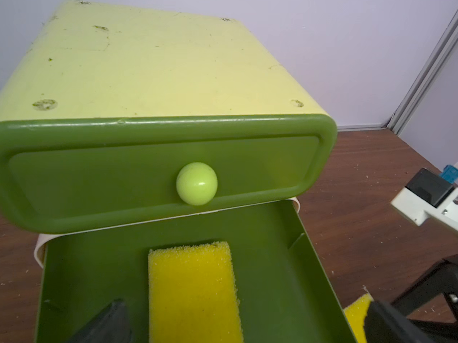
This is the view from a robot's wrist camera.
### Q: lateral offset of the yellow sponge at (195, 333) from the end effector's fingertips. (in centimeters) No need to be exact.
Left by 3 centimeters.

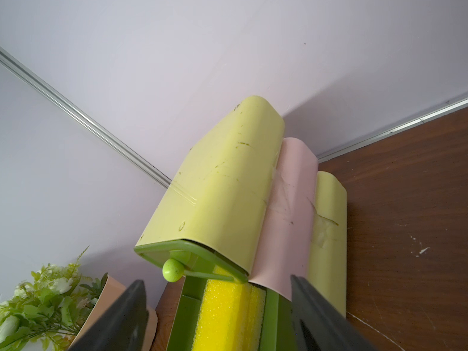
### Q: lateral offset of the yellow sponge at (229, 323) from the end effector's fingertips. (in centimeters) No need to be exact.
Right by 2 centimeters.

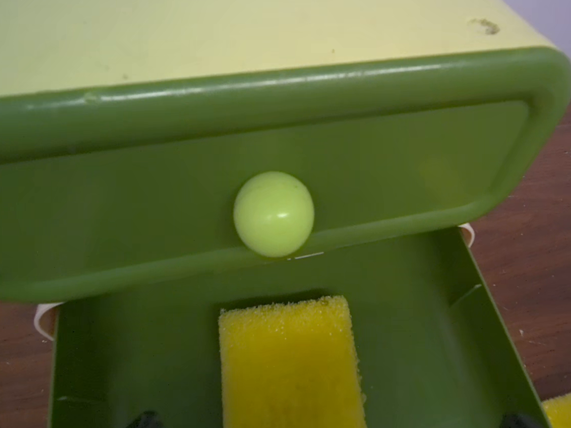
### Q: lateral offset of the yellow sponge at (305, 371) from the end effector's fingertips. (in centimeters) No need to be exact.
Left by 1 centimeter.

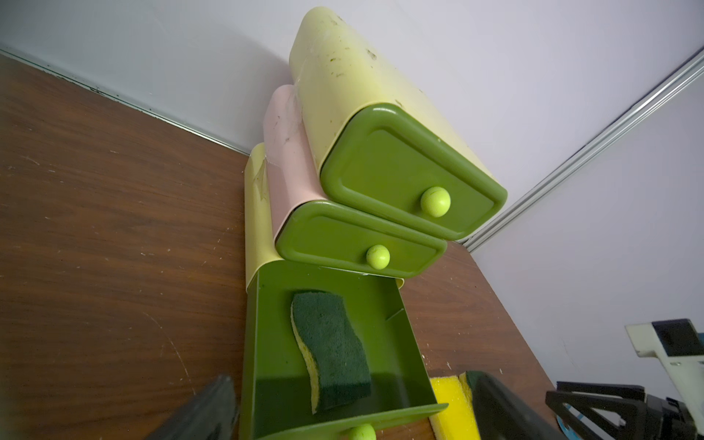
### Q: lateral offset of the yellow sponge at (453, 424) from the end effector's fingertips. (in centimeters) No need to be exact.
Right by 12 centimeters.

